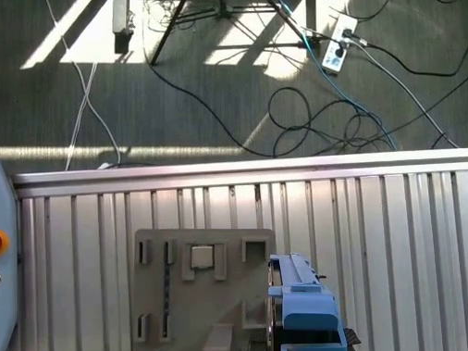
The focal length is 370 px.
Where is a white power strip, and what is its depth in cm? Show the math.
Pixel: (335, 56)
Opposite edges: (329, 71), (349, 17)
Span in the image = sqrt((349 - 329)^2 + (71 - 17)^2) = 58 px
Actual span ≈ 24.1 cm
Distance = focal length * actual span / span in the image = 370 * 24.1 / 58 = 153.7 cm
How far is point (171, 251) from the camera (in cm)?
53.3
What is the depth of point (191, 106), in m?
1.43
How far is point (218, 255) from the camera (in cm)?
54.8
